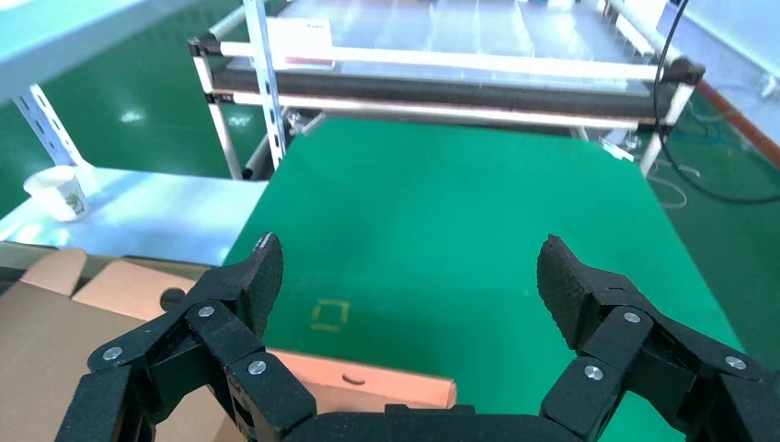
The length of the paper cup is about 9.8 cm.
